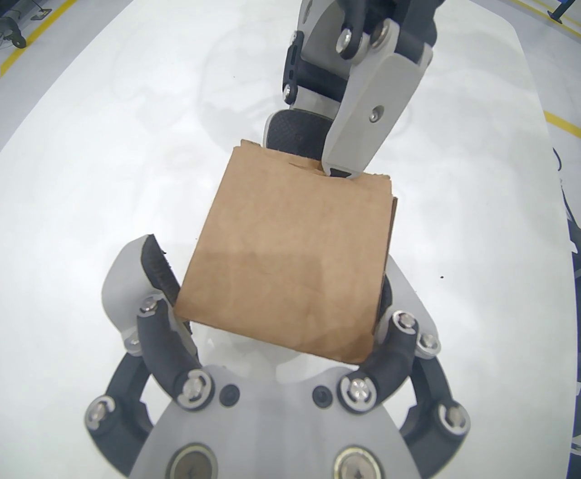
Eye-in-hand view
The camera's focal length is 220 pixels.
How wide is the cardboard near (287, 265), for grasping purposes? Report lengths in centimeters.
The estimated width of the cardboard near (287, 265) is 8.0 cm.
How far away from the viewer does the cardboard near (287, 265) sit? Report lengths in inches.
The camera is separated from the cardboard near (287, 265) by 3.5 in.
